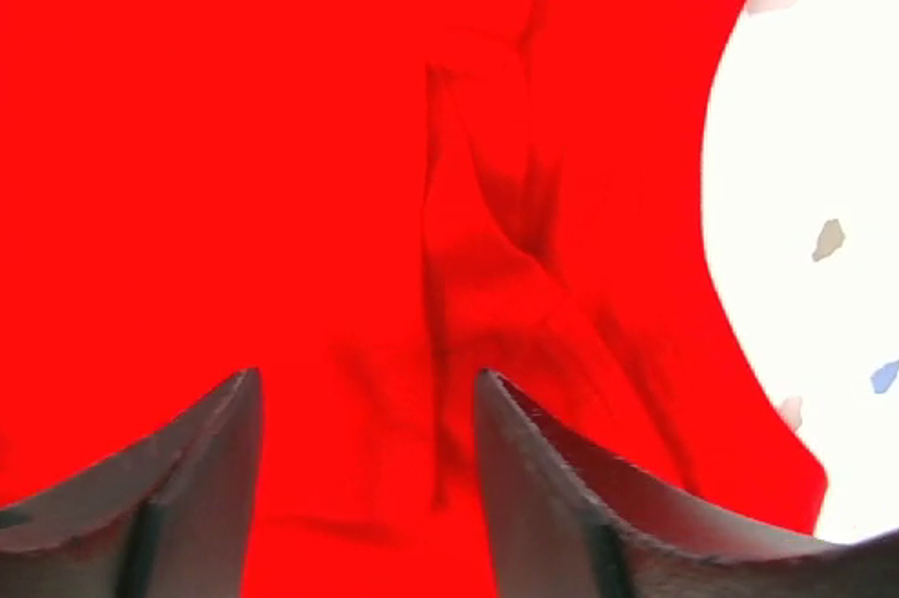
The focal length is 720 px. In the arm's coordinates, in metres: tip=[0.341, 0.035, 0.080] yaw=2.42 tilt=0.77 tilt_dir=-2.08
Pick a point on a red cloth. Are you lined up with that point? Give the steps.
Red cloth: pixel (343, 123)
Going straight down, the gripper lands at: (403, 345)
Gap right in the picture ~ -0.017 m
Gap up in the picture ~ 0.061 m
Picture right, in the arm's axes = (cos(yaw), sin(yaw)) = (cos(2.42), sin(2.42)) = (-0.751, 0.661)
Picture up, in the arm's axes = (-sin(yaw), cos(yaw)) = (-0.661, -0.751)
Move = gap right * picture right + gap up * picture up = -0.017 * (-0.751, 0.661) + 0.061 * (-0.661, -0.751) = (-0.028, -0.057) m
Goal = tip + move = (0.341, 0.035) + (-0.028, -0.057) = (0.313, -0.022) m
Distance to move = sqrt((-0.028)**2 + (-0.057)**2) = 0.064 m
Lined up (within 0.02 m)? 0.064 >= 0.02, so no
